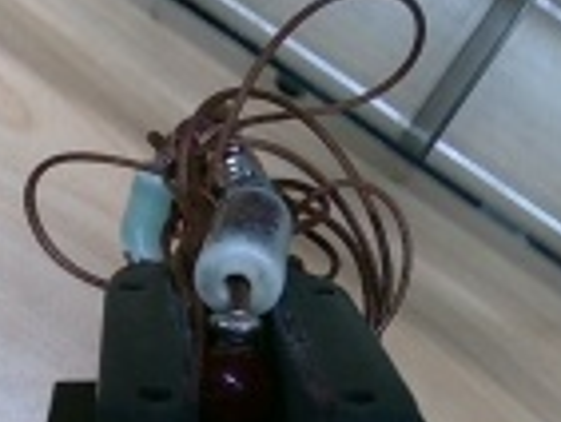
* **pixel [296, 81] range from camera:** 19.7cm
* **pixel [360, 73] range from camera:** 19.9cm
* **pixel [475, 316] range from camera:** 20.3cm
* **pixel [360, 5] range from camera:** 19.9cm
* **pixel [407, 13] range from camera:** 20.0cm
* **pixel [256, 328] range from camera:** 9.6cm
